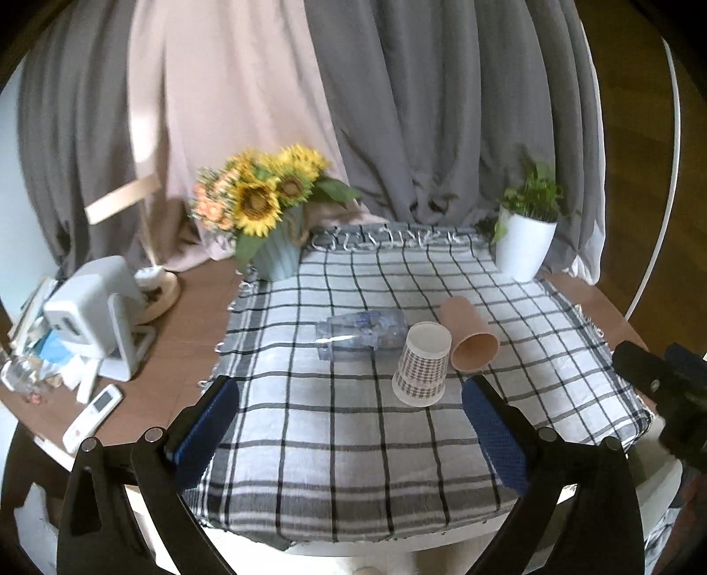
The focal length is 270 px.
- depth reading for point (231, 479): 244 mm
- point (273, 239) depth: 499 mm
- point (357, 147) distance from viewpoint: 572 mm
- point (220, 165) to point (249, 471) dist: 588 mm
